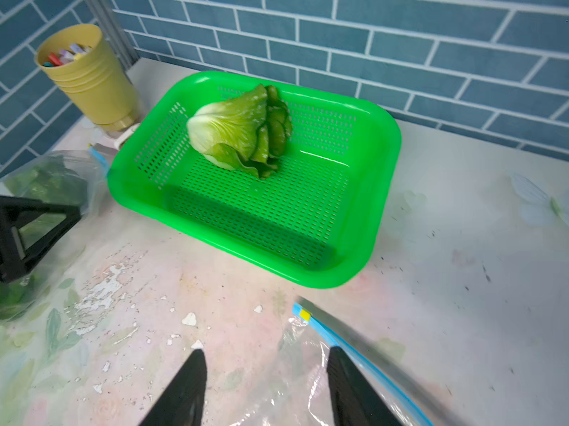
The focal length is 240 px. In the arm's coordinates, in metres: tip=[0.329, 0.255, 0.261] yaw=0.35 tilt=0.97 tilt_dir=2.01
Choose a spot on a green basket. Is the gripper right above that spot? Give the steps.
Green basket: at (298, 220)
Where the gripper would land: (286, 360)
Gap right in the image ≈ 0.029 m
Gap up in the image ≈ 0.184 m
Image right, in the arm's axes = (cos(yaw), sin(yaw)) = (cos(0.35), sin(0.35)) = (0.939, 0.343)
Image up, in the arm's axes = (-sin(yaw), cos(yaw)) = (-0.343, 0.939)
Move = gap right * image right + gap up * image up = 0.029 * (0.939, 0.343) + 0.184 * (-0.343, 0.939) = (-0.036, 0.183) m
New position = tip + move = (0.329, 0.255) + (-0.036, 0.183) = (0.293, 0.438) m
Distance to move = sqrt((-0.036)^2 + 0.183^2) = 0.187 m
Lined up (within 0.02 m)? 0.187 >= 0.02, so no
